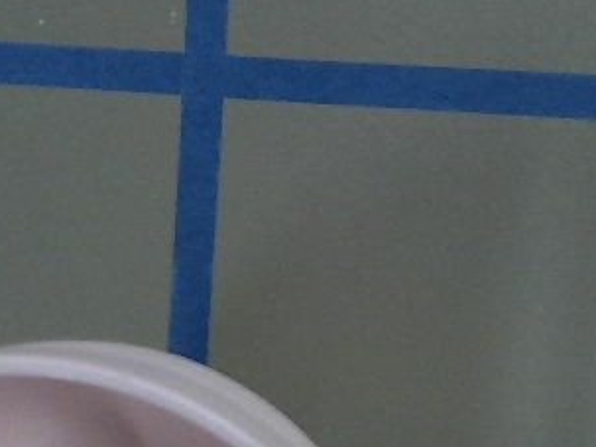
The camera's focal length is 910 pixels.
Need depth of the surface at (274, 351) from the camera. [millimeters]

around 214 mm

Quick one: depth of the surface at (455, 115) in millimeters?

around 204 mm

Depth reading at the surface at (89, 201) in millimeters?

around 218 mm

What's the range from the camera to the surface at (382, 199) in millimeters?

around 208 mm

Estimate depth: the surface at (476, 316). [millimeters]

around 207 mm

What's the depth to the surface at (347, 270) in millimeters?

around 210 mm

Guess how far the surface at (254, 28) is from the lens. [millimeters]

around 209 mm

